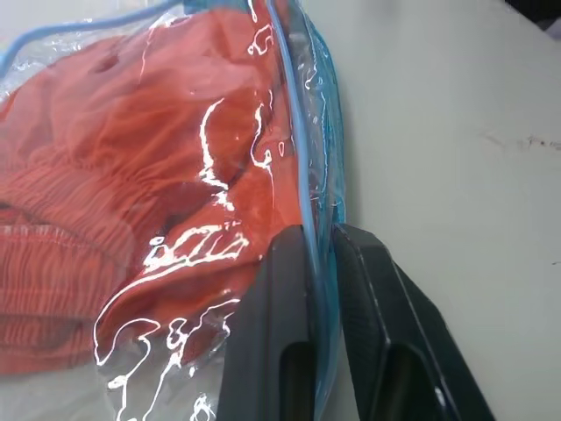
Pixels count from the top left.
Operator: Report the depth value at the point at <234, 117>. Measure in metres. A rough figure will do.
Robot: 0.13
Operator: Judging from the image, how far is the point at <177, 142> from the point at <138, 260> in metres? A rough figure will do.
Robot: 0.05
Operator: Give the 3D distance separating the point at <285, 208> and the point at <122, 124>. Measure in metres. A rough figure will do.
Robot: 0.09
